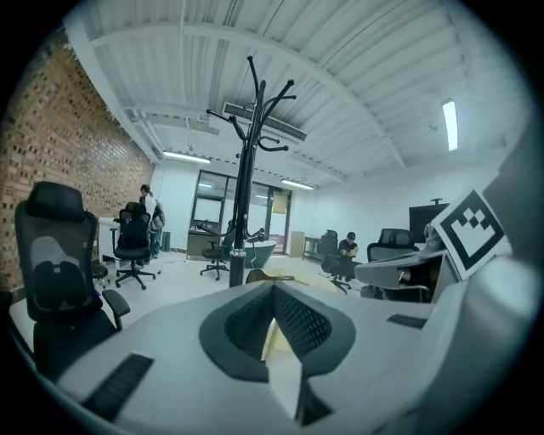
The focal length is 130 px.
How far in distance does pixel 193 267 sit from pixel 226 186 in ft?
11.66

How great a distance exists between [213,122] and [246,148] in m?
2.51

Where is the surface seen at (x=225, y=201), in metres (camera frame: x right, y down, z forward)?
(-2.150, -0.559, 5.402)

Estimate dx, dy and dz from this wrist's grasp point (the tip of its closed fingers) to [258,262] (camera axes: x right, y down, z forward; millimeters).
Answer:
(-527, 1460, 3797)

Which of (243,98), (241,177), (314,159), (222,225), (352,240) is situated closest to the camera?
(241,177)

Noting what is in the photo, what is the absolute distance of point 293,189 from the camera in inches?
256.14

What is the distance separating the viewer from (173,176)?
4.33m

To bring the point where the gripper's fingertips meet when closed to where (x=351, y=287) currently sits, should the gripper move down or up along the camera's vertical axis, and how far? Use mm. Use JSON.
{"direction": "down", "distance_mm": 1739}

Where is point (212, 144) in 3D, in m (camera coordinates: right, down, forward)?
(-2.054, -2.269, 3.687)

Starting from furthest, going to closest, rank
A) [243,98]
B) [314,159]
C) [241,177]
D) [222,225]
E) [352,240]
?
[222,225]
[314,159]
[352,240]
[243,98]
[241,177]

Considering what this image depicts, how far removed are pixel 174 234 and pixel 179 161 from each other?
3.01 meters

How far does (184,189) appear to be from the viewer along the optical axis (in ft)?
14.97

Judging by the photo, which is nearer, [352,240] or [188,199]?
[352,240]

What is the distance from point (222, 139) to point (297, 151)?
90.61 inches

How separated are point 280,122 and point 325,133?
1.23 m

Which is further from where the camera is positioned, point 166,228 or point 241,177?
point 166,228

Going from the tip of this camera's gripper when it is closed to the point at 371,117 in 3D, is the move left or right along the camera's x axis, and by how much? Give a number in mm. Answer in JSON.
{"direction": "right", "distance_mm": 1815}

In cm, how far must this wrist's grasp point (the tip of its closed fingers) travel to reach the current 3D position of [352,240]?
328.4

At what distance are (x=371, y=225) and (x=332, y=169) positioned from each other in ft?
8.00

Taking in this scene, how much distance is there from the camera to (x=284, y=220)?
256.66 inches

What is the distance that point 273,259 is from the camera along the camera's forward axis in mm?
5169

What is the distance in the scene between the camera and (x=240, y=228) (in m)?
0.51

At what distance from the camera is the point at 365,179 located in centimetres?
415.7

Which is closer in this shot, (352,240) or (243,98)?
(243,98)

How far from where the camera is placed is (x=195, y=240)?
3769mm

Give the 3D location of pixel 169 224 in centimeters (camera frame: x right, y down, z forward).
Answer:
(-406.9, 38.8, 419.8)

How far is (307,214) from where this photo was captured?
21.546ft
